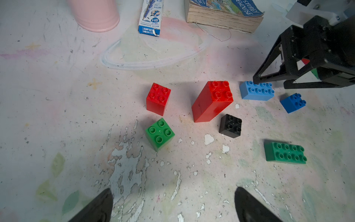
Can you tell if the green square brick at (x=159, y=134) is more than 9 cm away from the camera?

Yes.

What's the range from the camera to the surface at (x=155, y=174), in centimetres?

20

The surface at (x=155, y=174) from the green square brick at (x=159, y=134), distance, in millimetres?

64

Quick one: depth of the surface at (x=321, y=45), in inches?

6

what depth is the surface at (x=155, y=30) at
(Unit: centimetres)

28

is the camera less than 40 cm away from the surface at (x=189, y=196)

Yes.

